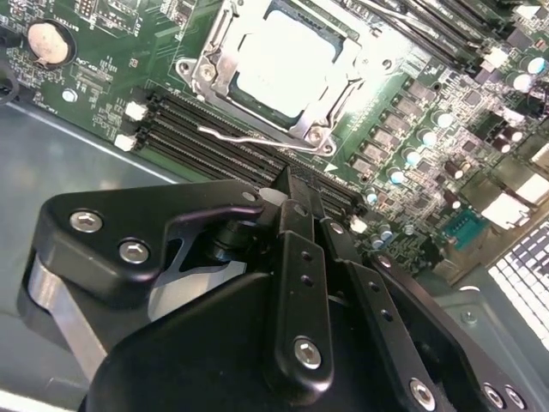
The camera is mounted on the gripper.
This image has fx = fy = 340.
Prompt: How far away from the viewer does point [84, 99] sit? [millimeters] A rough figure will do. Answer in JSON.
Response: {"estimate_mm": 197}

Prompt: Is the gap between the camera and point [32, 296] smaller than 40 mm? Answer in JSON.
Response: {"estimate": false}

Prompt: point [185, 346] further than 50 mm from cam
Answer in JSON.
Response: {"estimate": true}

Prompt: Say the depth of point [387, 145]. [millimeters] A rough figure will do. Answer in JSON.
Response: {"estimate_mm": 204}

Prompt: Camera distance of point [99, 70]? [millimeters] A rough figure will do. Answer in JSON.
Response: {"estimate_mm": 189}

